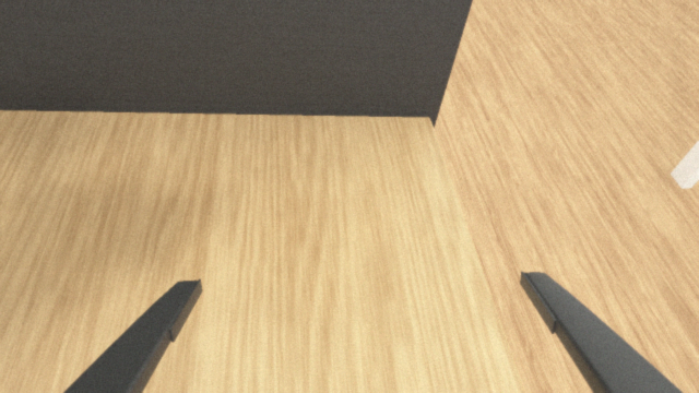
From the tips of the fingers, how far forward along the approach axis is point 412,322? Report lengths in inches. About 10.6 inches
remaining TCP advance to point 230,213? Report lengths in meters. About 0.367 meters
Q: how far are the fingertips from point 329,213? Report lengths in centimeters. About 40.5 centimeters
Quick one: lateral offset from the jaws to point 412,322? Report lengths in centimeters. Right 5.6 centimeters
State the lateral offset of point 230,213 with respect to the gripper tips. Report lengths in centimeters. Left 13.7 centimeters
